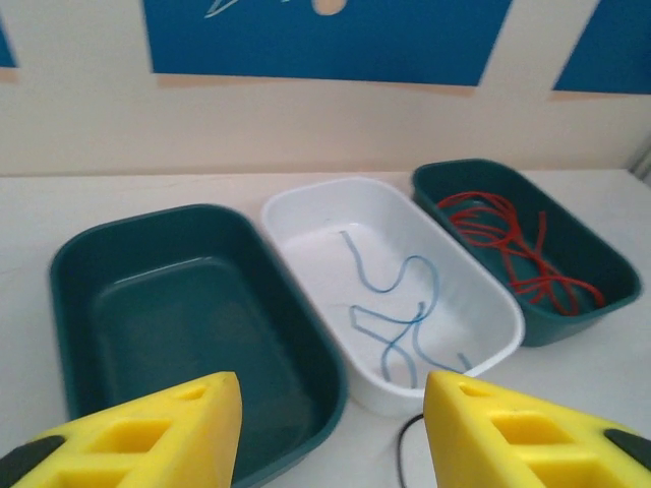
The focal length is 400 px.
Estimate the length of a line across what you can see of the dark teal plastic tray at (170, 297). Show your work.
Actual span ≈ 16.7 cm
Opposite edges: (63, 369), (322, 331)
Span in pixels = √((322 - 63)² + (369 - 331)²) = 262 px
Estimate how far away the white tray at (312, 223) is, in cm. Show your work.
Actual span ≈ 21.7 cm
Opposite edges: (344, 179), (443, 365)
Span in pixels = √((443 - 344)² + (365 - 179)²) = 211 px
Depth = focal length · actual span / span in pixels = 400 · 21.7 / 211 = 41.1 cm
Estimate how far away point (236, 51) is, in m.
0.438
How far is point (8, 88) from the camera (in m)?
0.407
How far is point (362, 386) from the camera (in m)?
0.289
